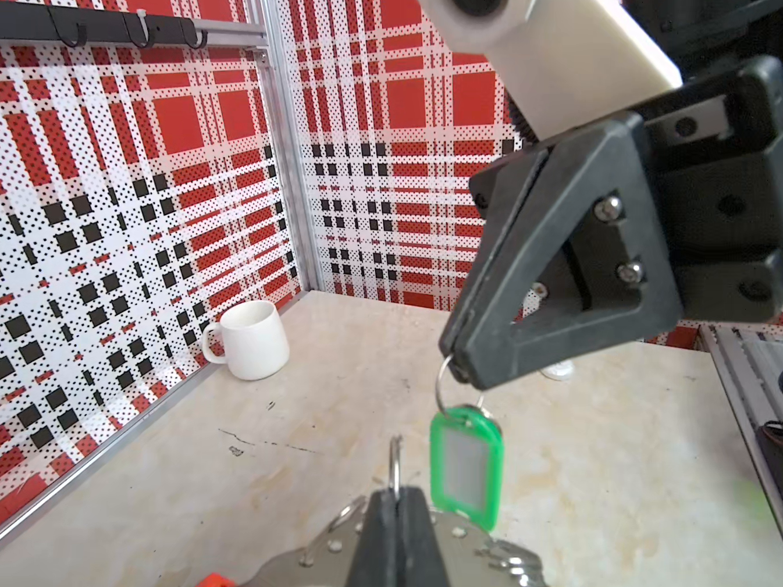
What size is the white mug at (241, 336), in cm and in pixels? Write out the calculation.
Physical span ≈ 11.1 cm
Opposite edges: (232, 307), (256, 379)
Span in pixels = √((256 - 232)² + (379 - 307)²) = 76 px
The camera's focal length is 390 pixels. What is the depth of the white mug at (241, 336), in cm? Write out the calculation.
Depth = focal length · physical span / span in pixels = 390 · 11.1 / 76 = 57.0 cm
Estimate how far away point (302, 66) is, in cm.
71.1
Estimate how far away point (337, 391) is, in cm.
56.8
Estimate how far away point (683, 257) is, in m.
0.130
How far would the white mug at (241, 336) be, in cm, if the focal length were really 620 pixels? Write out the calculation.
Depth = focal length · physical span / span in pixels = 620 · 11.1 / 76 = 90.6 cm
